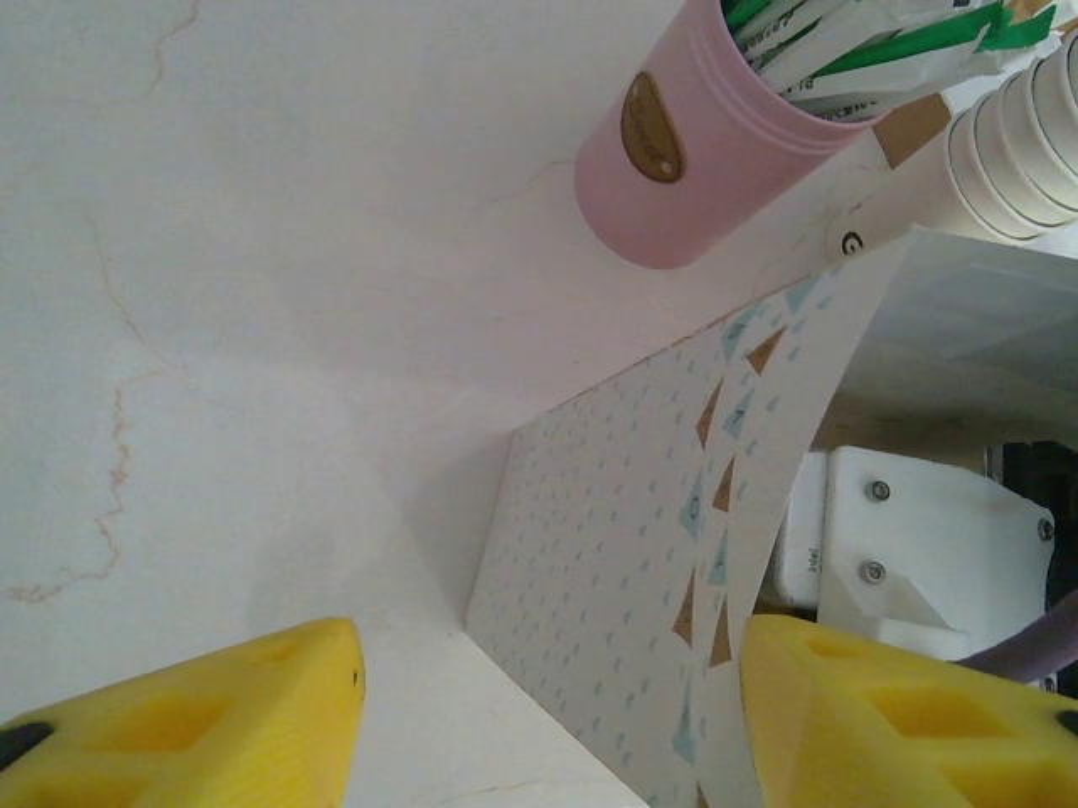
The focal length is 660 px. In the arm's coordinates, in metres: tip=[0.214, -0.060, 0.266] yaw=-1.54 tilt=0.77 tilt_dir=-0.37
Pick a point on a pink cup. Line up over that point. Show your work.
Pink cup: pixel (698, 147)
Where the gripper would land: (369, 596)
Offset right in the image ≈ 0.131 m
Offset up in the image ≈ 0.205 m
Image right, in the arm's axes = (cos(yaw), sin(yaw)) = (cos(-1.54), sin(-1.54)) = (0.031, -1.000)
Image up, in the arm's axes = (-sin(yaw), cos(yaw)) = (1.000, 0.031)
Move = offset right × image right + offset up × image up = 0.131 × (0.031, -1.000) + 0.205 × (1.000, 0.031) = (0.209, -0.125) m
New position = tip + move = (0.214, -0.060) + (0.209, -0.125) = (0.423, -0.185) m
Length of the move = √(0.209² + (-0.125)²) = 0.244 m
Lined up to begin with (within 0.02 m)? 0.244 ≥ 0.02, so no
